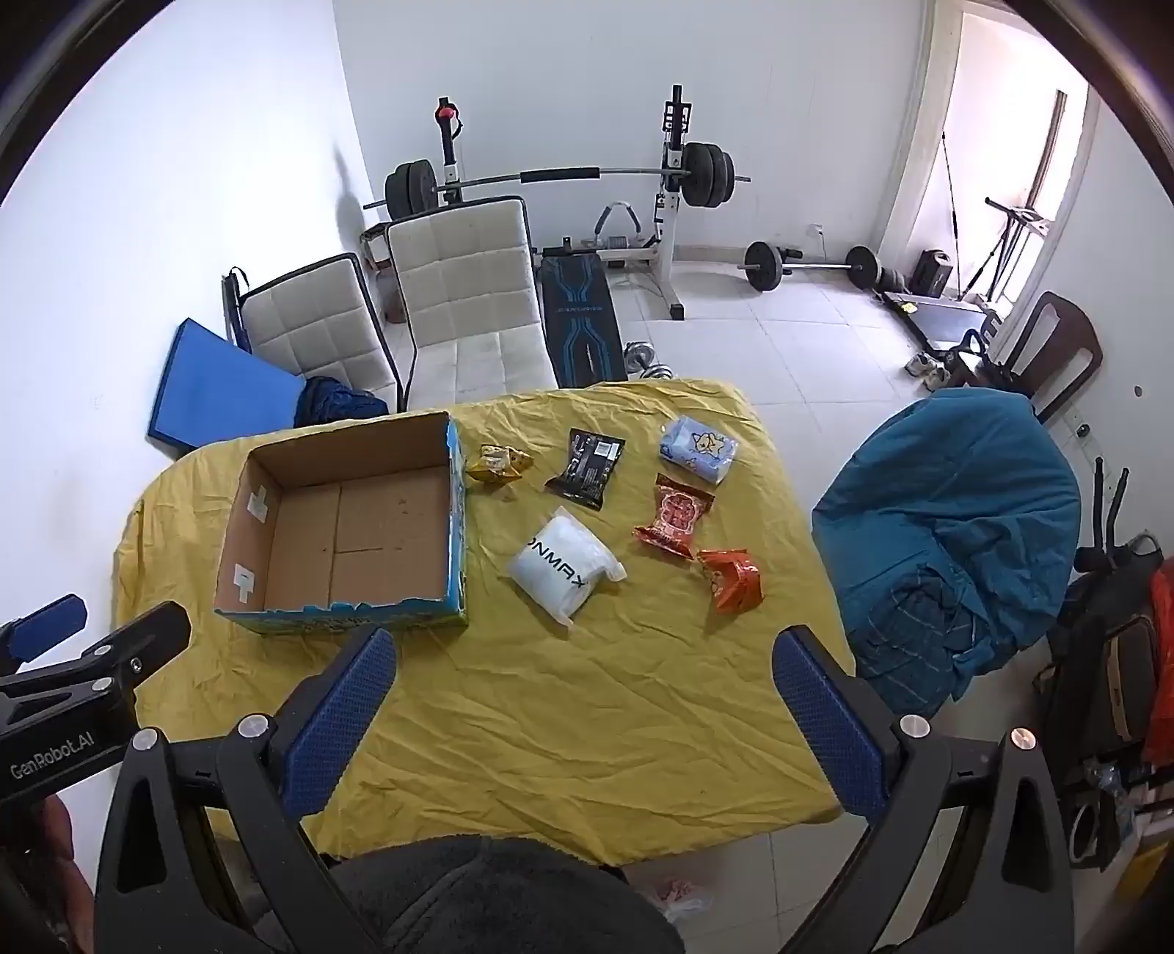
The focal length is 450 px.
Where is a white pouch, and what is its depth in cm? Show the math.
Location: (564, 561)
Edges: (534, 599), (596, 538)
Span in the image = sqrt((596 - 534)^2 + (599 - 538)^2) = 87 px
True span ≈ 10.5 cm
Distance = focal length * true span / span in the image = 450 * 10.5 / 87 = 54.3 cm
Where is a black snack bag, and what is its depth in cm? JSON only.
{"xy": [593, 455], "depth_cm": 65.5}
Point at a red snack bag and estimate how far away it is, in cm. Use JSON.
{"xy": [682, 505], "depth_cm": 59.0}
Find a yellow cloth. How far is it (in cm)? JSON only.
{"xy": [621, 737], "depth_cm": 45.8}
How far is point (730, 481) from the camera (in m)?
0.619
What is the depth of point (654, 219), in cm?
202.8
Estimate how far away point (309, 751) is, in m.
0.069
